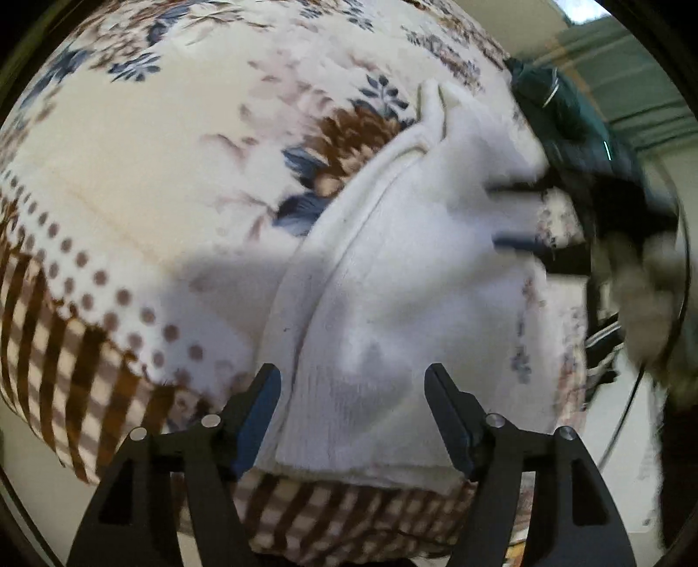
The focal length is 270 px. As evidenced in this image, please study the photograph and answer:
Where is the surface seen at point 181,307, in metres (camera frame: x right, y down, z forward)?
(-0.103, 0.008, 0.140)

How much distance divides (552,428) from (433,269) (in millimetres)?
479

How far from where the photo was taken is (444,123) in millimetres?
271

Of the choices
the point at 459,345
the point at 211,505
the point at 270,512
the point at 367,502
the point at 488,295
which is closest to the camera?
the point at 211,505

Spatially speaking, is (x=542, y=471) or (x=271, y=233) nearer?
(x=542, y=471)

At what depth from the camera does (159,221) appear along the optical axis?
135 millimetres

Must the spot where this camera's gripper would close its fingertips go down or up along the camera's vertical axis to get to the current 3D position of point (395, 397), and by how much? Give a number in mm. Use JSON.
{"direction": "down", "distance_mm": 43}

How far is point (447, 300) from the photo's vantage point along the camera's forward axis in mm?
234

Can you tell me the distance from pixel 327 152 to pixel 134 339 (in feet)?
0.665

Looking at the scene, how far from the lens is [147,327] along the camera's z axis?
5.01 inches

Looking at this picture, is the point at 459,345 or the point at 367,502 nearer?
the point at 367,502

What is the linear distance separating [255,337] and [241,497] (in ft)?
0.386

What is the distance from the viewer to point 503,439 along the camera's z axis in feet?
0.201

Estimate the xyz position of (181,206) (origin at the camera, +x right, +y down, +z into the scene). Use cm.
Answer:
(-11.0, -5.8, 14.3)

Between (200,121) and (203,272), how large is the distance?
4.77 inches

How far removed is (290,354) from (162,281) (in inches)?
3.72

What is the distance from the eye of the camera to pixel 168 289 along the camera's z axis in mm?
136

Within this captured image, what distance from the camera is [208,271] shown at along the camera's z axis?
5.95 inches

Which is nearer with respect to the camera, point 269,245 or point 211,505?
point 211,505

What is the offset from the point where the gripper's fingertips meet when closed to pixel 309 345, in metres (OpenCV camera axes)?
(-0.025, -0.003, 0.038)

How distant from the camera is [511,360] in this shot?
0.978 feet

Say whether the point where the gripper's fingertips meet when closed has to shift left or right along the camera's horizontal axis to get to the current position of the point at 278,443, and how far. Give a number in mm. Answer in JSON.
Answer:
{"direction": "left", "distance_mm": 45}

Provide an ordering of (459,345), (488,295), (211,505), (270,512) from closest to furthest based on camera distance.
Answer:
(211,505) < (270,512) < (459,345) < (488,295)

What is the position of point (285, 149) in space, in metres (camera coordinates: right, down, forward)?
(-0.050, -0.115, 0.184)

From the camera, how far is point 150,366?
0.412ft

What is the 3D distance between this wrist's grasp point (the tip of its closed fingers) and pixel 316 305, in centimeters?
5.7

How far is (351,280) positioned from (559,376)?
0.514 meters
